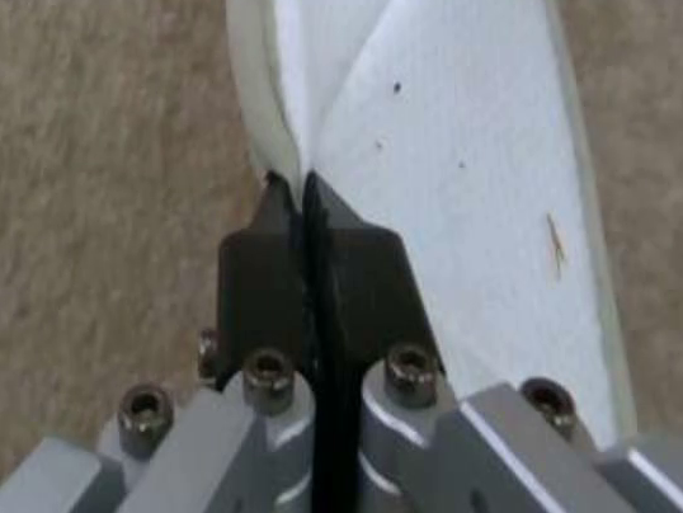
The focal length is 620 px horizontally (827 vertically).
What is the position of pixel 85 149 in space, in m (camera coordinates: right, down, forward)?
(-0.073, -0.023, 0.164)

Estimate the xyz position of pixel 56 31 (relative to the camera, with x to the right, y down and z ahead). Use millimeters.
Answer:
(-88, -52, 174)

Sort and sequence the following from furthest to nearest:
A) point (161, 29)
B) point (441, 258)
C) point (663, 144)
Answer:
point (663, 144) > point (161, 29) > point (441, 258)

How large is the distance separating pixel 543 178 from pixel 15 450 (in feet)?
0.480

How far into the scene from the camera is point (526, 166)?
6.87 inches

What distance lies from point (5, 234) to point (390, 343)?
110mm

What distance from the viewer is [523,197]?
0.568 feet

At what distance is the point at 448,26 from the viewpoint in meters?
0.169

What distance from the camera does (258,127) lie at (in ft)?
0.464

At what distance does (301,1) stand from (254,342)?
3.09 inches

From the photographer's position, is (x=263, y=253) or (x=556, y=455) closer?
(x=556, y=455)

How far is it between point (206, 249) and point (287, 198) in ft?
0.132

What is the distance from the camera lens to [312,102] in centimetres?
14.9

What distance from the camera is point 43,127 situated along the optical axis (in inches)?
6.40

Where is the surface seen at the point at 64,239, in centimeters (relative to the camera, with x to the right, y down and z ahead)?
(-7.4, -0.3, 15.4)

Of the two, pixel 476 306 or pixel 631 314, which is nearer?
pixel 476 306

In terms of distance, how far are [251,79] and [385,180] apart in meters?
0.039

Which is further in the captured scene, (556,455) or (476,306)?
(476,306)

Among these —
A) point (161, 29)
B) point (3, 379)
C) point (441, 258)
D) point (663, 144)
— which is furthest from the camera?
point (663, 144)

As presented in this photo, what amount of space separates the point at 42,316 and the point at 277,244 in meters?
0.072

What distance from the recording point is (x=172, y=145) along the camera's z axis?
17.0 centimetres

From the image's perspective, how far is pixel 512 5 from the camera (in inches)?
7.03

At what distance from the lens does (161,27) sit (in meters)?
0.183
